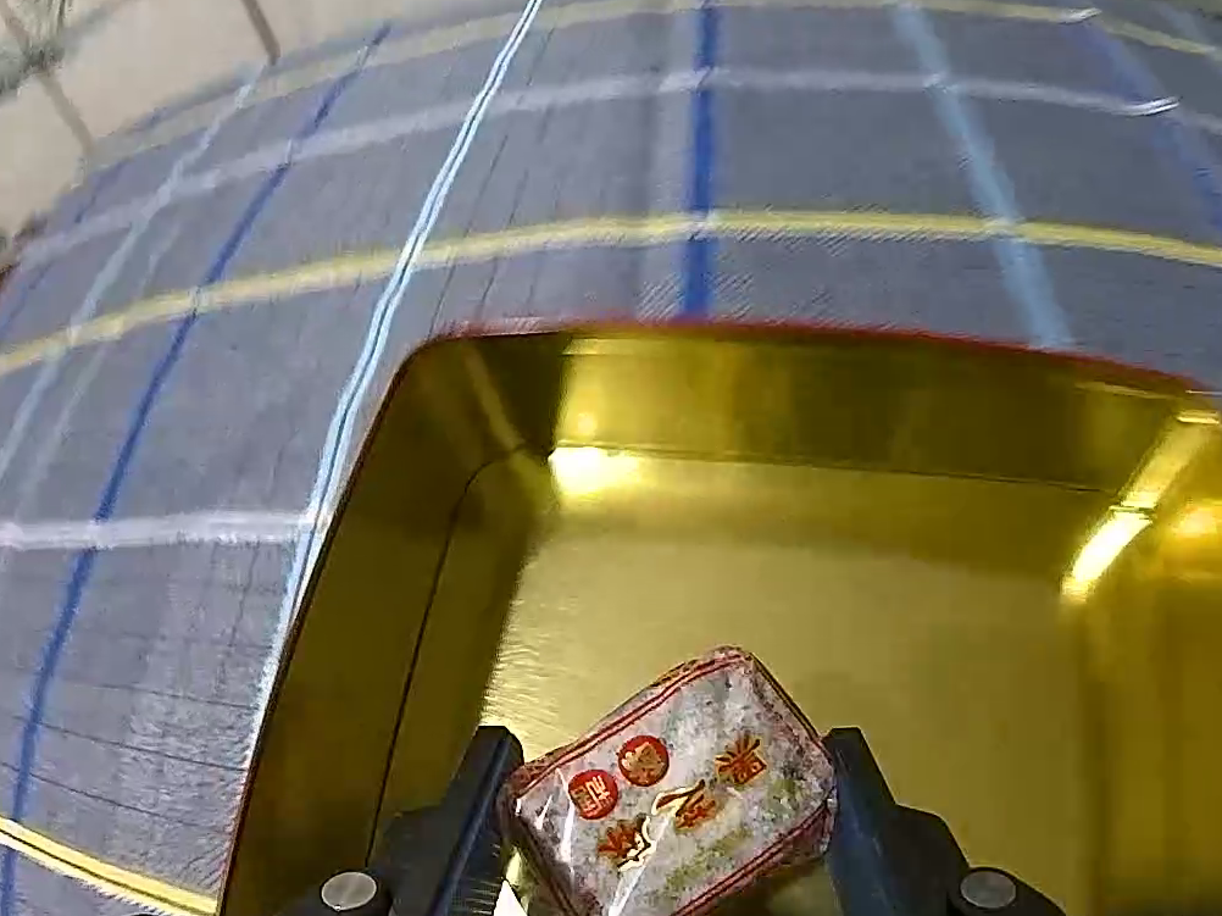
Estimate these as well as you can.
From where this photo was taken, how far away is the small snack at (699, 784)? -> 107 mm.
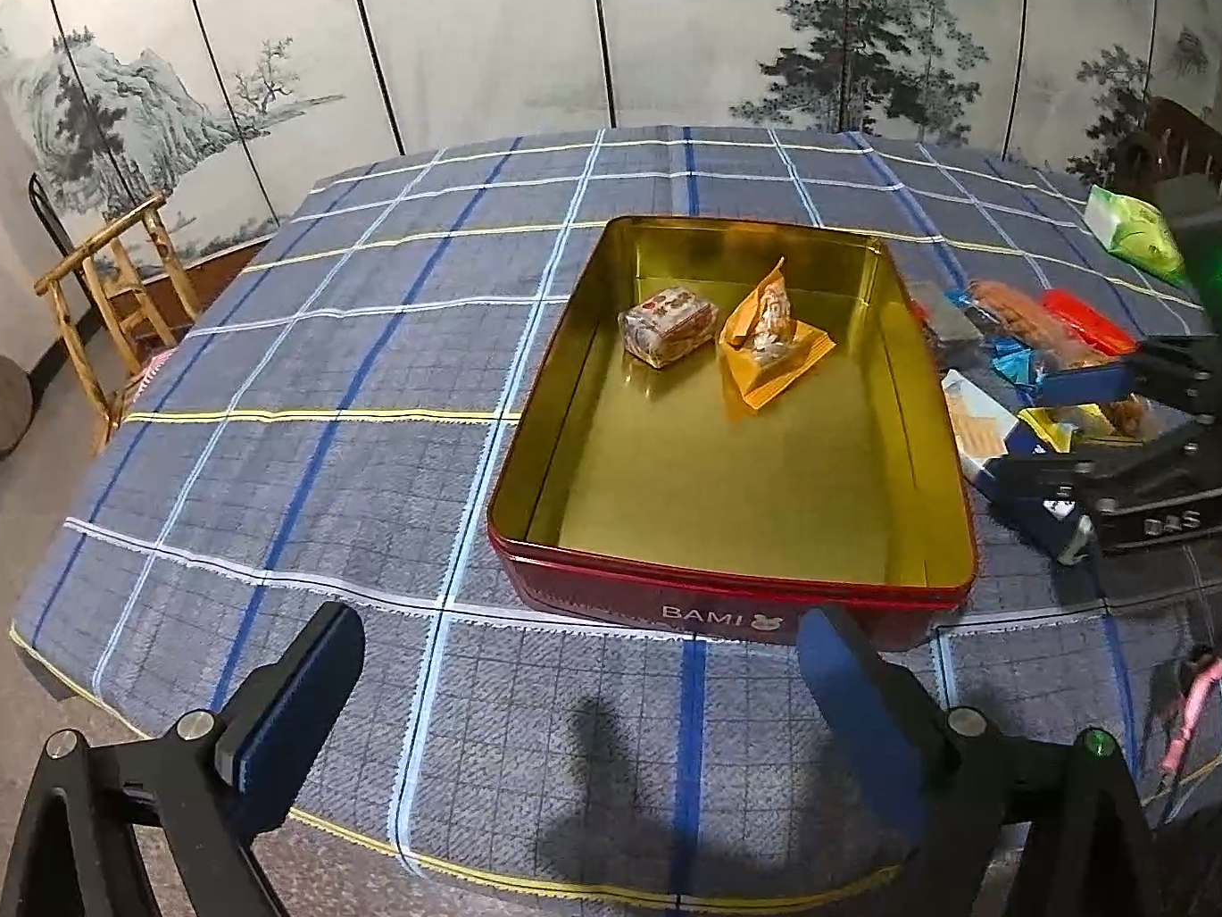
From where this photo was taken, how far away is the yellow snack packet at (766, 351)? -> 265 mm.
